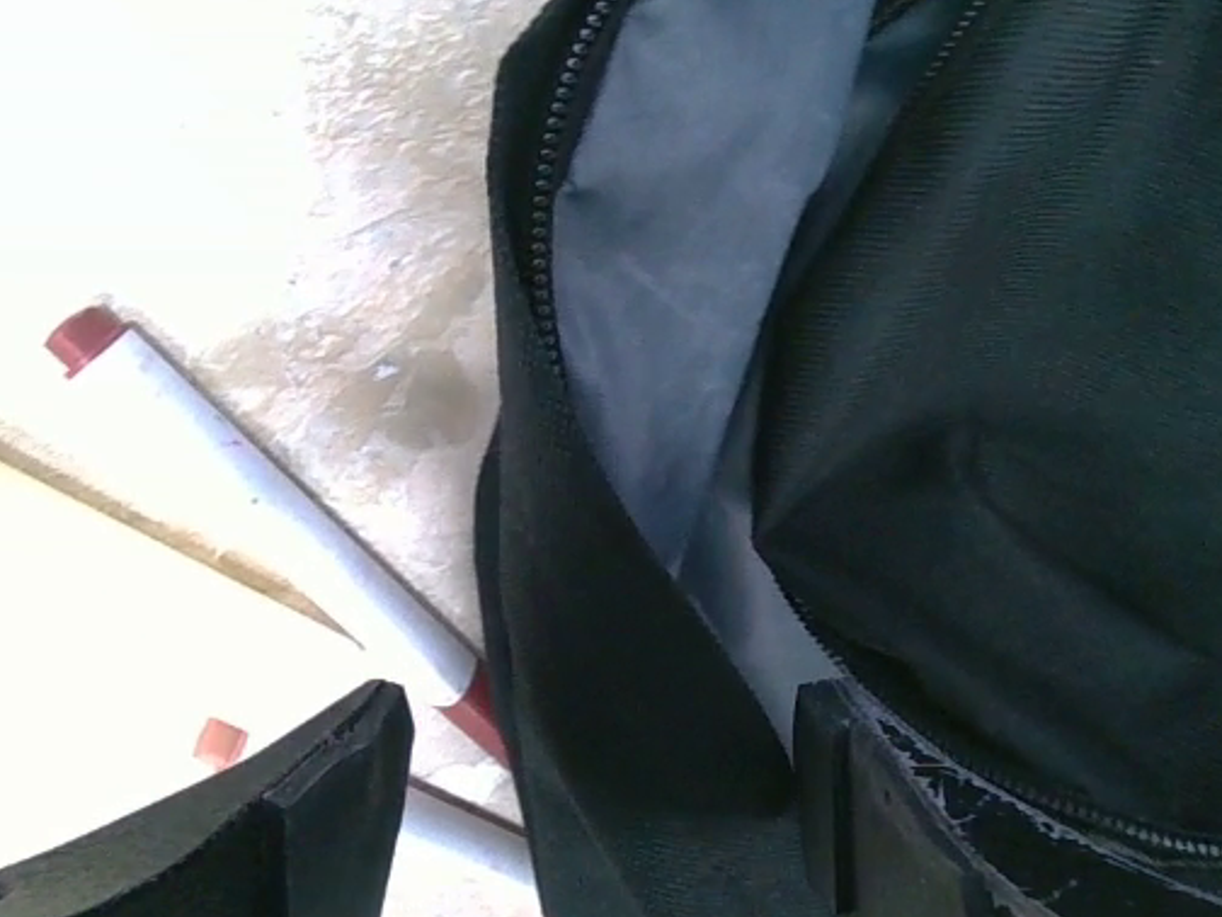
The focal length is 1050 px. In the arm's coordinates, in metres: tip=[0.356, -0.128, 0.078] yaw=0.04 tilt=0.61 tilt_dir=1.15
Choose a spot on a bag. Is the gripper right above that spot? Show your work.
Bag: pixel (1080, 493)
Spot straight below the gripper: (615, 703)
Offset right in the picture ≈ 0.097 m
Offset up in the picture ≈ 0.017 m
Picture right, in the arm's axes = (cos(yaw), sin(yaw)) = (cos(0.04), sin(0.04)) = (0.999, 0.040)
Picture up, in the arm's axes = (-sin(yaw), cos(yaw)) = (-0.040, 0.999)
Move = offset right * picture right + offset up * picture up = 0.097 * (0.999, 0.040) + 0.017 * (-0.040, 0.999) = (0.096, 0.021) m
New position = tip + move = (0.356, -0.128) + (0.096, 0.021) = (0.452, -0.107) m
Length of the move = sqrt(0.096^2 + 0.021^2) = 0.098 m
Lined up (within 0.02 m)? 0.098 >= 0.02, so no
